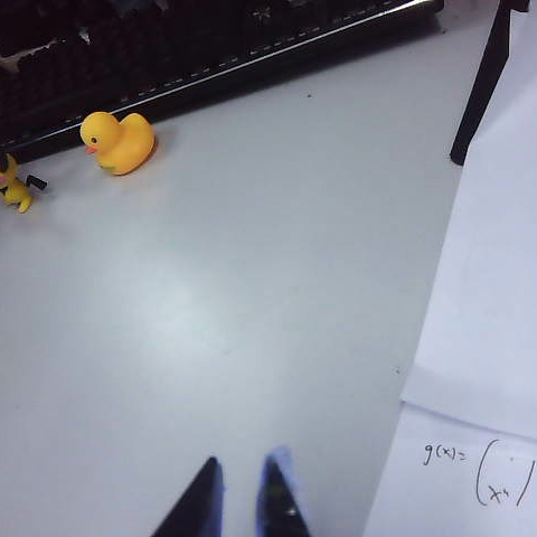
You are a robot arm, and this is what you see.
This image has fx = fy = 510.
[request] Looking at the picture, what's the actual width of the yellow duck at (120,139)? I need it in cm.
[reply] 5 centimeters
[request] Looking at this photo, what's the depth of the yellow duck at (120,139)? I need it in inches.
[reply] 14 inches
